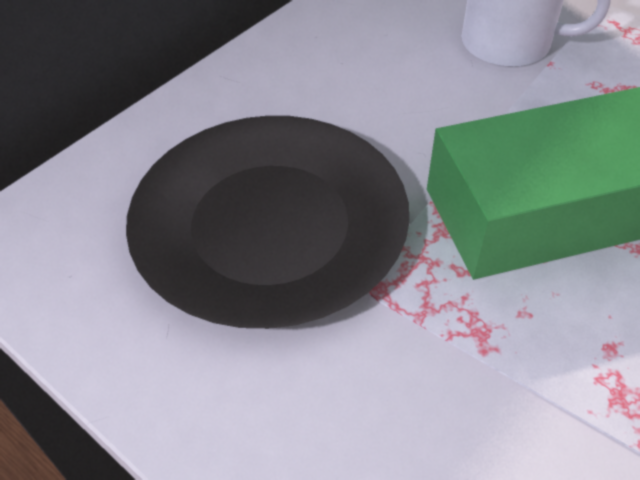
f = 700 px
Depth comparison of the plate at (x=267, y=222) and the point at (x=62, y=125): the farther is the point at (x=62, y=125).
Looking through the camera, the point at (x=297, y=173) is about 51.7 centimeters away.
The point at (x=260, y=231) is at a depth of 48.2 centimeters.
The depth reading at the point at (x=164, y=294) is 43.4 centimeters.
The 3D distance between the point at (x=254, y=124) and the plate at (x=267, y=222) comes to 9.1 centimeters.
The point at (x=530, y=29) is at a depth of 57.3 centimeters.
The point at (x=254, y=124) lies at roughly 53.4 centimeters from the camera.
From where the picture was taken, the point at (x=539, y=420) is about 39.8 centimeters away.
